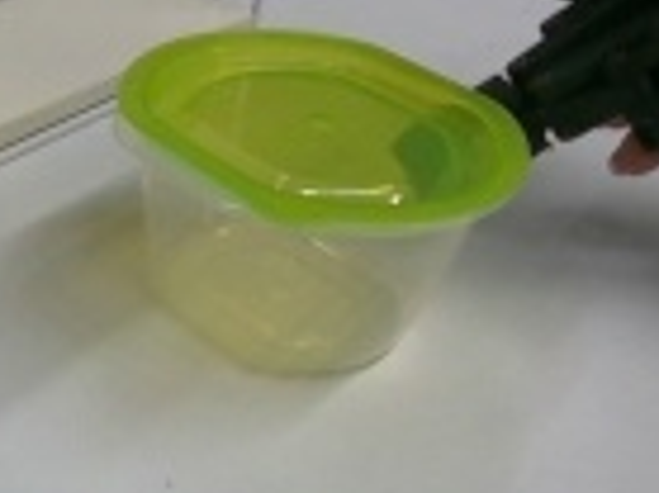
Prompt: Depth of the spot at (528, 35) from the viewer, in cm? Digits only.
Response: 54.1

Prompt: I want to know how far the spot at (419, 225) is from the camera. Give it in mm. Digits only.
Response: 252

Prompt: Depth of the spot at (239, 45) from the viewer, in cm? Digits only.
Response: 31.4

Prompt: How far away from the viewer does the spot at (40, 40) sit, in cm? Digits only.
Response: 39.1

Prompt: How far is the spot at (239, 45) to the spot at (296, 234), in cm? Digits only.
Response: 8.7

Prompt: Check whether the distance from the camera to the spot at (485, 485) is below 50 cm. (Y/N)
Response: Y

